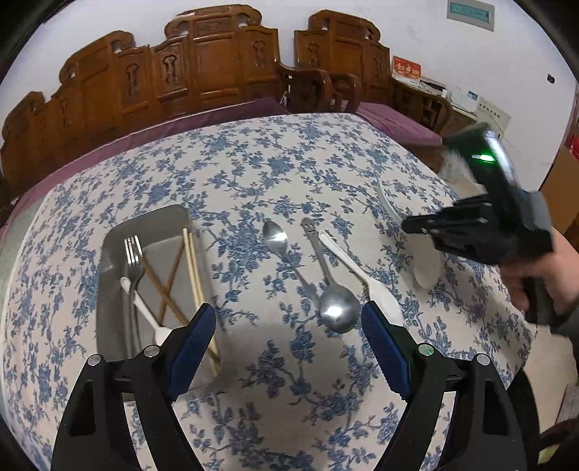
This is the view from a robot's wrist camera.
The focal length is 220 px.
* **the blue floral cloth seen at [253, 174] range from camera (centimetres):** 37.7
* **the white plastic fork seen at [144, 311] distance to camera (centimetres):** 20.0
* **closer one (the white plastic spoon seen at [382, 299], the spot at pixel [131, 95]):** white plastic spoon seen at [382, 299]
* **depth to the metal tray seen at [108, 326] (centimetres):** 16.2
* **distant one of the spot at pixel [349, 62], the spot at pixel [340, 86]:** spot at pixel [349, 62]
